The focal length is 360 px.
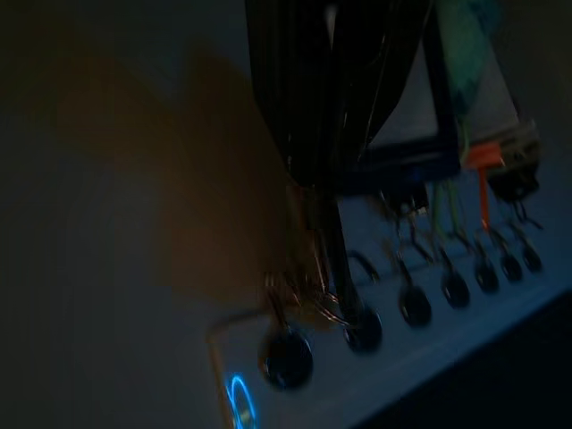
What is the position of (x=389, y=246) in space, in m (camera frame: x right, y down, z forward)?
(0.053, 0.012, 0.183)

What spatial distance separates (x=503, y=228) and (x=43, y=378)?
0.947 feet

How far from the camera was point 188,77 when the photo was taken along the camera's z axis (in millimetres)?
134

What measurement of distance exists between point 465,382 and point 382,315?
0.072m

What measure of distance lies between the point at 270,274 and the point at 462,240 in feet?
0.490

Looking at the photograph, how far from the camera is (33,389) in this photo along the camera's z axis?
89 mm

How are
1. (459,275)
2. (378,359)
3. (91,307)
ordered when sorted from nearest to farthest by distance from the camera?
(91,307) → (378,359) → (459,275)

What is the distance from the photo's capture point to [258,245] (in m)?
0.136

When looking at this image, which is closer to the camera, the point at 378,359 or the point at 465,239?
the point at 378,359

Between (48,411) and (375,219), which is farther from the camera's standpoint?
(375,219)

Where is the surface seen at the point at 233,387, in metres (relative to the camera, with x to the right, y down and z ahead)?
(-0.018, 0.055, 0.119)

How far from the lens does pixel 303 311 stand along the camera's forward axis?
141 millimetres

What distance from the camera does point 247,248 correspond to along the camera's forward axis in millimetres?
133

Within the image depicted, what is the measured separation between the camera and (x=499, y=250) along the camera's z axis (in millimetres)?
253

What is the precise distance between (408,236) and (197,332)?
127 mm

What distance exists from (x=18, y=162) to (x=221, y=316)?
0.250 ft

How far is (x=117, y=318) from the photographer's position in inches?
4.07

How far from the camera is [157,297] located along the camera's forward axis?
0.111 m

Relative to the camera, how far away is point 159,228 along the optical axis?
0.117 m

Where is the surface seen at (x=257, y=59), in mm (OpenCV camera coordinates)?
(-5, -31, 68)

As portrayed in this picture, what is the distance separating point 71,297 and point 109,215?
0.026 m

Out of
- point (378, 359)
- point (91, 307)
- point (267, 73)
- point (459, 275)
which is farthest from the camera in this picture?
point (459, 275)

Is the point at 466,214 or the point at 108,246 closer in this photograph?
the point at 108,246
